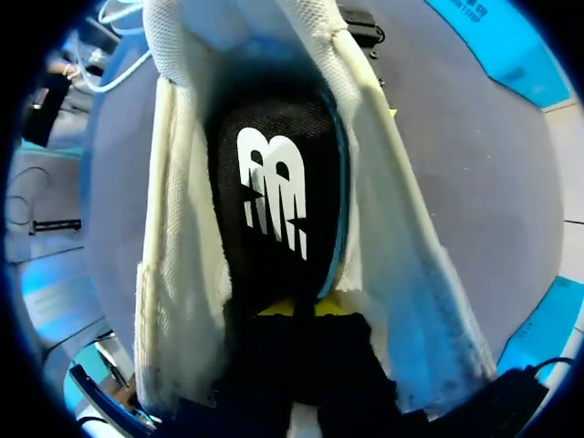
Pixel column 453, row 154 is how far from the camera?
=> The camera is 0.118 m from pixel column 453, row 154.
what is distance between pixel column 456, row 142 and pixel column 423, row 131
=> They're about 0.038 m apart.
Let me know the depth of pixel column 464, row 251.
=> About 0.124 m from the camera.
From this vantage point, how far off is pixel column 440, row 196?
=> That's 0.122 m.
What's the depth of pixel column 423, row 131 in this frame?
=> Looks like 0.118 m.
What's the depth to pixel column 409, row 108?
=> Somewhere near 0.117 m.
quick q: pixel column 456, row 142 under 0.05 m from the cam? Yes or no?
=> no
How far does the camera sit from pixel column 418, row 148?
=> Pixel column 418, row 148 sits about 0.120 m away.
